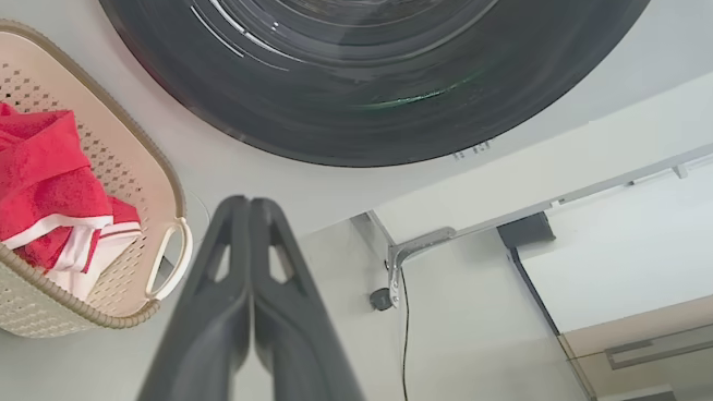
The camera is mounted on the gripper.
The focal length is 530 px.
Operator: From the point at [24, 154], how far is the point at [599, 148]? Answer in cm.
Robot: About 118.8 cm.
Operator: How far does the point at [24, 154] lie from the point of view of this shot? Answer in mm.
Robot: About 404 mm.
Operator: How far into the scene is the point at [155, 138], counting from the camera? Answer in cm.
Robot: About 56.2 cm.
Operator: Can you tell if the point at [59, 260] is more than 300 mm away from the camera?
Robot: Yep.
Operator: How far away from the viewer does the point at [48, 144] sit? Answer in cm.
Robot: About 41.5 cm.
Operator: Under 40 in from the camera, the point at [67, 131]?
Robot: Yep.
